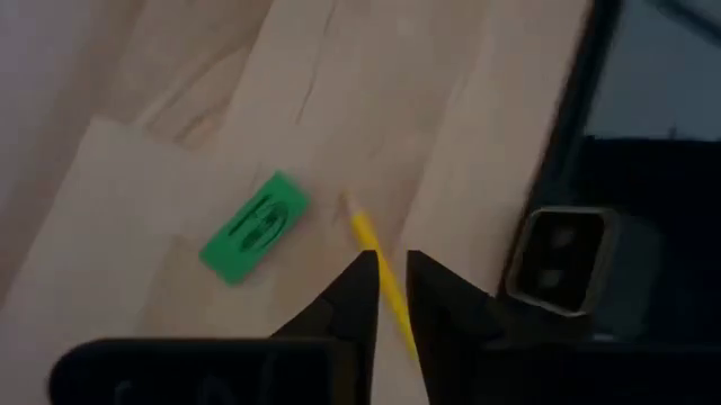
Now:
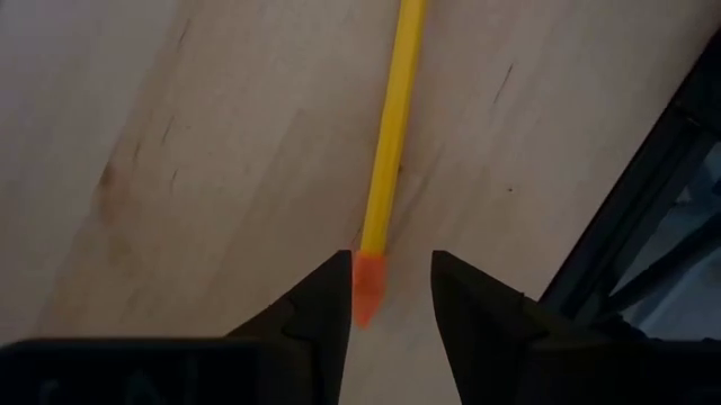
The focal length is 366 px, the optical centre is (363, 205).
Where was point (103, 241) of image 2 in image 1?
out of view
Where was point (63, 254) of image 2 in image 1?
out of view
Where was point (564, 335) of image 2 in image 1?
on the gripper
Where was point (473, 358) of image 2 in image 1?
on the gripper
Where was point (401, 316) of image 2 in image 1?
out of view
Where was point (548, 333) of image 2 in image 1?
on the gripper
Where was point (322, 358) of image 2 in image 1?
on the gripper
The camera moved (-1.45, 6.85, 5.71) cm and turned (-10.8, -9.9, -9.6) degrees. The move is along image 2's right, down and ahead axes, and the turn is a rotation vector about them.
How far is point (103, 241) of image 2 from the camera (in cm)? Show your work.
Same point in image 1: out of view, so can't triangulate
Estimated depth: about 12.7 cm
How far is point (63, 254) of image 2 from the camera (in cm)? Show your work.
Same point in image 1: out of view, so can't triangulate
Estimated depth: about 12.7 cm
